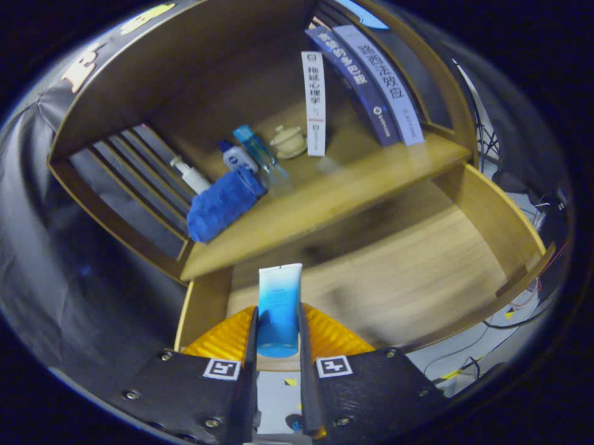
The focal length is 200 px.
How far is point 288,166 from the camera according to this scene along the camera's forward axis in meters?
0.436

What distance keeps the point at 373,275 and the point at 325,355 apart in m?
0.245

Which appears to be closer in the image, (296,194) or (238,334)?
(238,334)

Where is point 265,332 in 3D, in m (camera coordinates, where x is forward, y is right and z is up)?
(0.116, -0.020, -0.085)

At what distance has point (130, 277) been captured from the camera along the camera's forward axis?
485 millimetres

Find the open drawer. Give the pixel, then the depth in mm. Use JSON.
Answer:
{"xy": [404, 290], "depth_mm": 248}

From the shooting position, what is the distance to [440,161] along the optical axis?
21.6 cm

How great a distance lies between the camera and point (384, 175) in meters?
0.258

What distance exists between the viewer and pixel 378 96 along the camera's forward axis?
22.5 cm

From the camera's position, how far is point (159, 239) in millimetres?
610

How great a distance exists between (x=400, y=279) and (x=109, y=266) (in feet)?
2.516

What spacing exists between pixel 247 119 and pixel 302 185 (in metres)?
0.285

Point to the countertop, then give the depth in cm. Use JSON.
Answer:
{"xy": [312, 204], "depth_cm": 29.1}

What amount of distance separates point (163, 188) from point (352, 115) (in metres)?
0.510

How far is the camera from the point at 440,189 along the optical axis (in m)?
0.327

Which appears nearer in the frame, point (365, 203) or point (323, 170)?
point (365, 203)

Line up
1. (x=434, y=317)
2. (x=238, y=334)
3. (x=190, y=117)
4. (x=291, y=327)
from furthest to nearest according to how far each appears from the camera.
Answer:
(x=190, y=117) > (x=434, y=317) > (x=291, y=327) > (x=238, y=334)

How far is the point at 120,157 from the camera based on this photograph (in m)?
0.278

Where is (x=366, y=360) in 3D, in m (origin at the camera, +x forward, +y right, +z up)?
(0.060, 0.030, -0.063)
